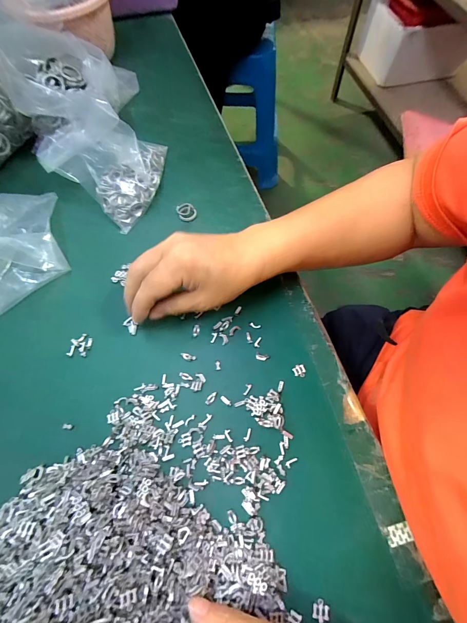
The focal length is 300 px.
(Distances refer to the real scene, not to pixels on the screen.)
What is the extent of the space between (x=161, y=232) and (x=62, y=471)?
0.26 metres

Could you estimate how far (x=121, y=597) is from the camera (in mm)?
203

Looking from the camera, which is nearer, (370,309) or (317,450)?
(317,450)

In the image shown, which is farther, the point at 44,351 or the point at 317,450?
the point at 44,351

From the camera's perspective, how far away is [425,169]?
0.24 m

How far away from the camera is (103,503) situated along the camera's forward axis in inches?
8.99

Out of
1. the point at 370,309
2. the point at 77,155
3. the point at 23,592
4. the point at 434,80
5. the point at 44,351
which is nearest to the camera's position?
the point at 23,592

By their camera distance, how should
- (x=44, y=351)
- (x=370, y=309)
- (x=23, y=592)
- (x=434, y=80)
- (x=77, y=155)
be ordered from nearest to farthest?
(x=23, y=592), (x=44, y=351), (x=77, y=155), (x=370, y=309), (x=434, y=80)

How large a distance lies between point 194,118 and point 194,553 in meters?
0.51

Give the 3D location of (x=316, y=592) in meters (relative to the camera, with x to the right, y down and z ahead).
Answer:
(0.060, 0.203, 0.216)

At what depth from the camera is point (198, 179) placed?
0.38 m

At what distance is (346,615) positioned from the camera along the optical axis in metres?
0.21

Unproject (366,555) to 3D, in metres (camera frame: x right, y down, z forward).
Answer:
(0.099, 0.182, 0.224)

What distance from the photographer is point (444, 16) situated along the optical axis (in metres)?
1.02

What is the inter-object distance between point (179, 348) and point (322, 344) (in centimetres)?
13.9

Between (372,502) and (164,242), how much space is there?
0.880 feet

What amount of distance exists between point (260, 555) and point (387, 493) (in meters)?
0.11

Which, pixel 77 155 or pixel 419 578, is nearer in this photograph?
pixel 419 578

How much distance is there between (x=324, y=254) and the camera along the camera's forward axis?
11.03 inches

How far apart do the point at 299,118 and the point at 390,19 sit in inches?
19.37

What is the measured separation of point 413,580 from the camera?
21.7 cm

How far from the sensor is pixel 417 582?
217mm

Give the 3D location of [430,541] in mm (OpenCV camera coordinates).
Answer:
(123, 144, 188)
